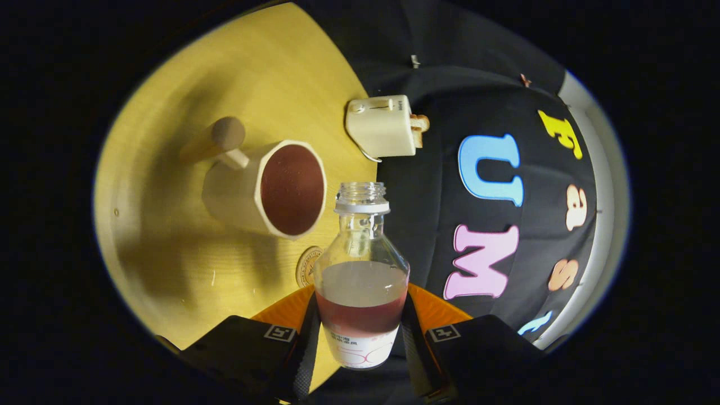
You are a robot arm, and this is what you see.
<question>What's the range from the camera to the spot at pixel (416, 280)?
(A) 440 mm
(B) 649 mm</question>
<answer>B</answer>
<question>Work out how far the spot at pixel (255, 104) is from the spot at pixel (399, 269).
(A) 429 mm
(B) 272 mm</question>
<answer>B</answer>
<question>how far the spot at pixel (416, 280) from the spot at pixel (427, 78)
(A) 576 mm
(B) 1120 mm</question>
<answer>B</answer>
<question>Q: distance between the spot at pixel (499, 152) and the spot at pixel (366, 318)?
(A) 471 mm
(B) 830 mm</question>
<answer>B</answer>
